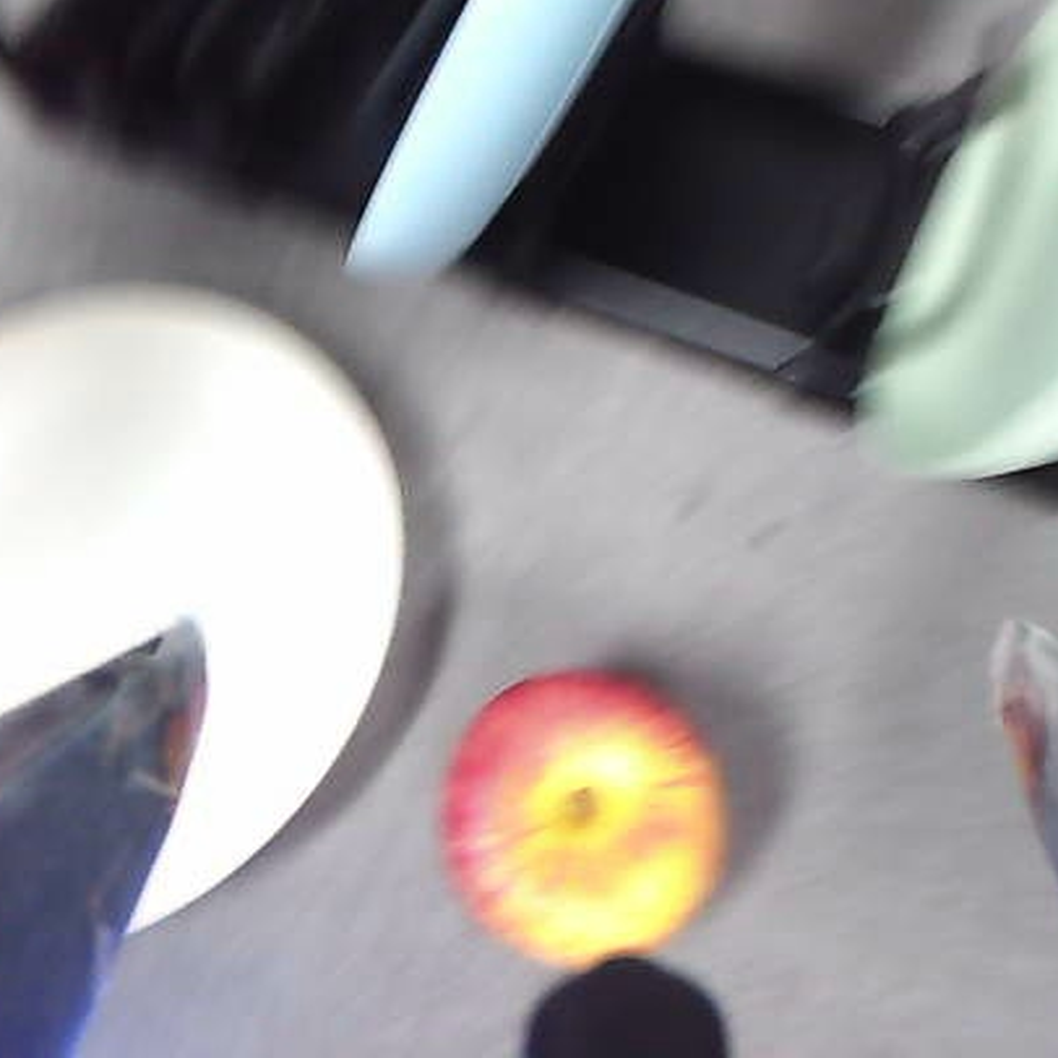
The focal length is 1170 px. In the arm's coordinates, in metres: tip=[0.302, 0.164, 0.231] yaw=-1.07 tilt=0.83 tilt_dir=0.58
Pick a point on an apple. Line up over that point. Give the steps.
Apple: at (582, 811)
Spot straight below the gripper: (657, 835)
Gap right in the image ≈ -0.018 m
Gap up in the image ≈ 0.005 m
Image right, in the arm's axes = (cos(yaw), sin(yaw)) = (cos(-1.07), sin(-1.07)) = (0.480, -0.877)
Image up, in the arm's axes = (-sin(yaw), cos(yaw)) = (0.877, 0.480)
Move = gap right · image right + gap up · image up = -0.018 · (0.480, -0.877) + 0.005 · (0.877, 0.480) = (-0.004, 0.018) m
Goal = tip + move = (0.302, 0.164) + (-0.004, 0.018) = (0.298, 0.182) m
Distance to move = √((-0.004)² + 0.018²) = 0.018 m
Lined up to begin with (within 0.02 m)? 0.018 < 0.02, so yes
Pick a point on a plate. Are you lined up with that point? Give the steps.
Plate: at (113, 465)
Spot straight below the gripper: (657, 835)
Gap right in the image ≈ -0.181 m
Gap up in the image ≈ 0.123 m
Image right, in the arm's axes = (cos(yaw), sin(yaw)) = (cos(-1.07), sin(-1.07)) = (0.480, -0.877)
Image up, in the arm's axes = (-sin(yaw), cos(yaw)) = (0.877, 0.480)
Move = gap right · image right + gap up · image up = -0.181 · (0.480, -0.877) + 0.123 · (0.877, 0.480) = (0.021, 0.218) m
Goal = tip + move = (0.302, 0.164) + (0.021, 0.218) = (0.323, 0.382) m
Distance to move = √(0.021² + 0.218²) = 0.219 m
Lined up (within 0.02 m)? 0.219 ≥ 0.02, so no
